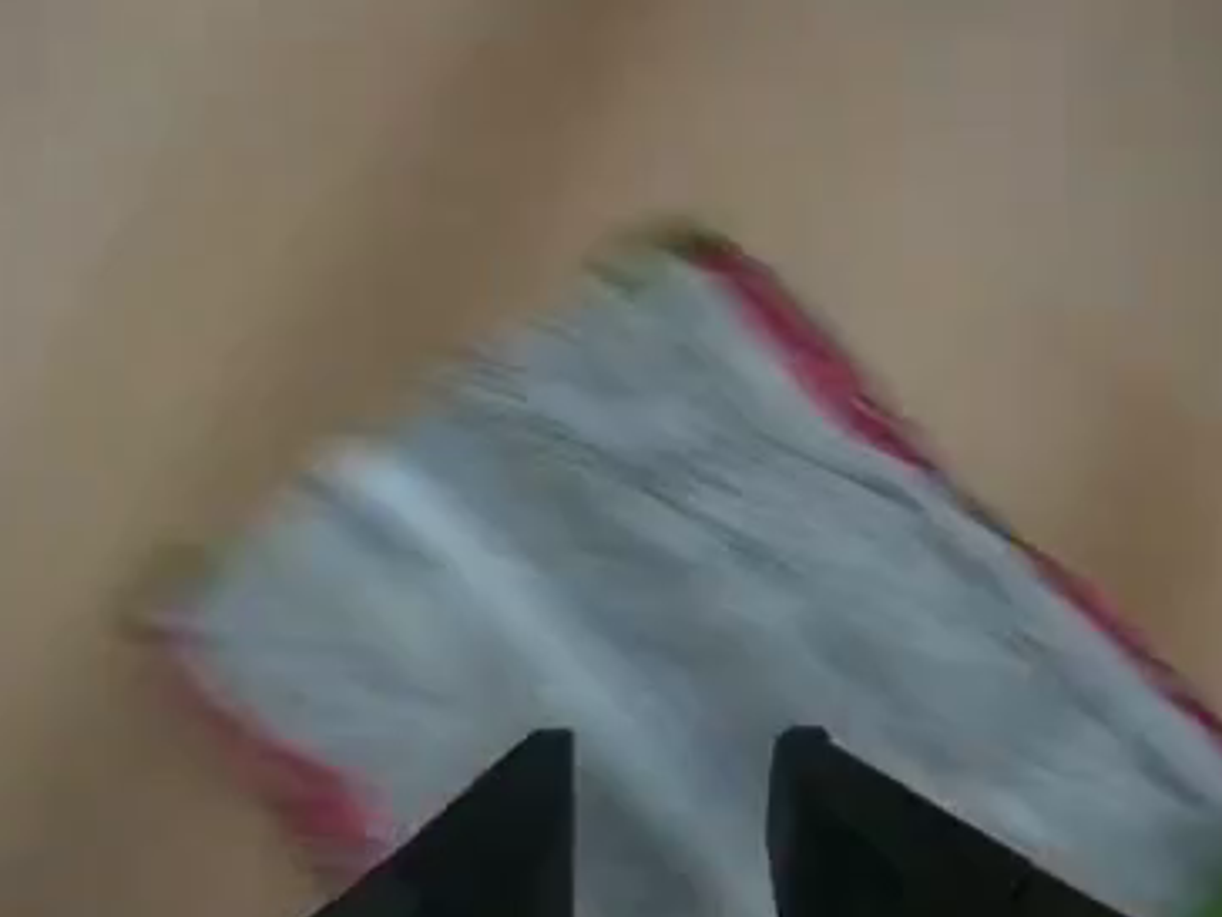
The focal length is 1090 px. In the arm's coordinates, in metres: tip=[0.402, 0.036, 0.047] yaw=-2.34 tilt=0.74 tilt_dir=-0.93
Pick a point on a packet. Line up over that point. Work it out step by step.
Packet: at (733, 713)
Going straight down, the gripper lands at: (627, 849)
Gap right in the image ≈ 0.014 m
Gap up in the image ≈ 0.018 m
Image right, in the arm's axes = (cos(yaw), sin(yaw)) = (cos(-2.34), sin(-2.34)) = (-0.696, -0.718)
Image up, in the arm's axes = (-sin(yaw), cos(yaw)) = (0.718, -0.696)
Move = gap right × image right + gap up × image up = 0.014 × (-0.696, -0.718) + 0.018 × (0.718, -0.696) = (0.003, -0.023) m
Target = tip + move = (0.402, 0.036) + (0.003, -0.023) = (0.405, 0.013) m
Length of the move = √(0.003² + (-0.023)²) = 0.023 m
Lined up before the move (within 0.02 m)? 0.023 ≥ 0.02, so no
